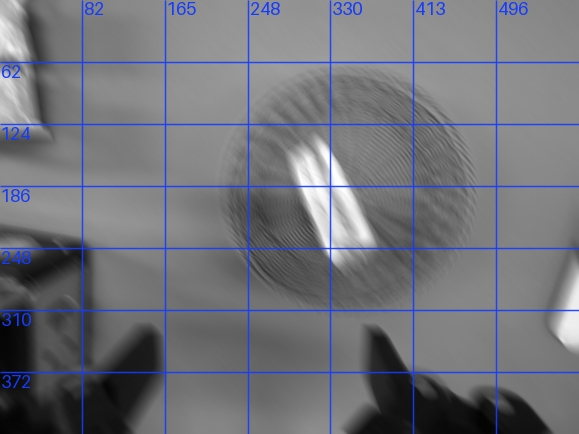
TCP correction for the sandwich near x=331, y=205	right by 55mm, up by 34mm
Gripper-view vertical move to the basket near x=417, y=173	up
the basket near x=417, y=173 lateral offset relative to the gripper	right by 170mm
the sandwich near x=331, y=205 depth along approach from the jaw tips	217mm
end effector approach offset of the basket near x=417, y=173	287mm
